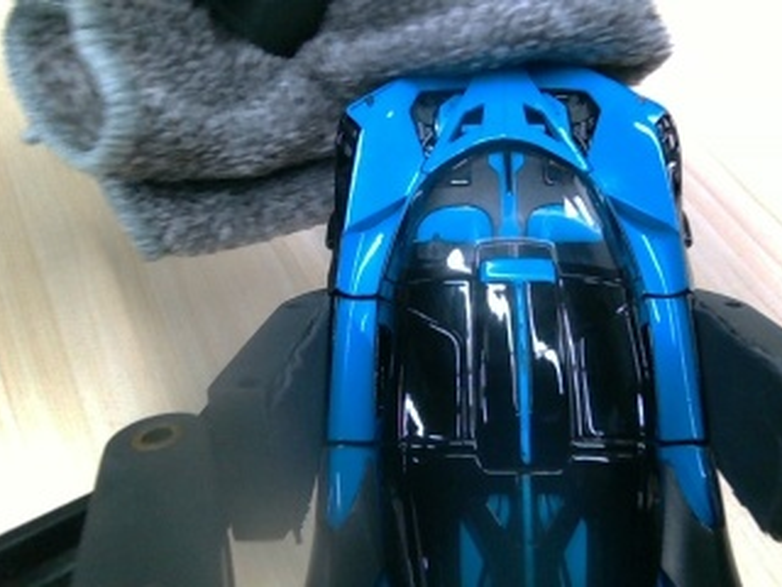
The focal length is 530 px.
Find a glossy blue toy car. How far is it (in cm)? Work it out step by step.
Location: (519, 470)
Edges: (333, 326), (690, 326)
Apparent size = 690 − 333 = 357 px
Physical size ≈ 5.4 cm
Depth = focal length × physical size ÷ apparent size = 530 × 5.4 ÷ 357 = 8.0 cm
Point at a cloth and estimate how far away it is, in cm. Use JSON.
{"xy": [184, 116], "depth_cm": 11.1}
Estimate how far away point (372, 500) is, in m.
0.077
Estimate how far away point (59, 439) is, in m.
0.178
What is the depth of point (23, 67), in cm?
11.0
